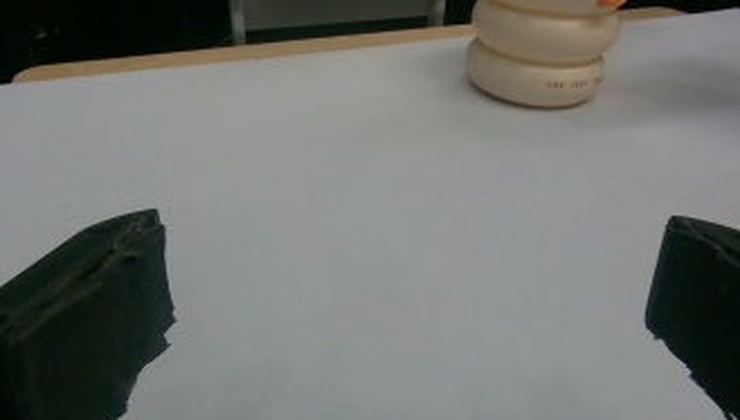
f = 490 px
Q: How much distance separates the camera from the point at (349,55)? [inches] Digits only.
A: 17.1
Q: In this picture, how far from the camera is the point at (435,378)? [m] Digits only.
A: 0.173
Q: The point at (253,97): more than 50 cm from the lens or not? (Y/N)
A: N
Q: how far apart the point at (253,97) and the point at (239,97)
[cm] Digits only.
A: 1.0
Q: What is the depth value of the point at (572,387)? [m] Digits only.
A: 0.173
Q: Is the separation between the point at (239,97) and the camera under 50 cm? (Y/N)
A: Y
